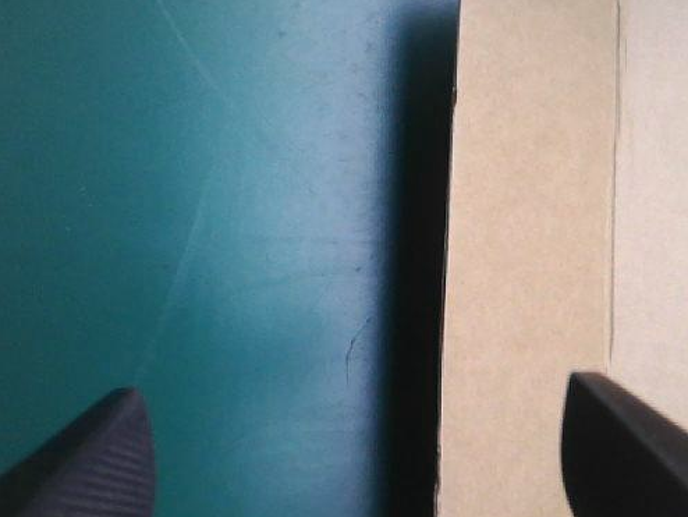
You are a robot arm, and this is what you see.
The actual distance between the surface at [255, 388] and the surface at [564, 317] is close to 0.12m.
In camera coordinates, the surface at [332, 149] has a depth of 0.27m.
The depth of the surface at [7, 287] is 0.25m.
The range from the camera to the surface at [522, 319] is 0.25m.
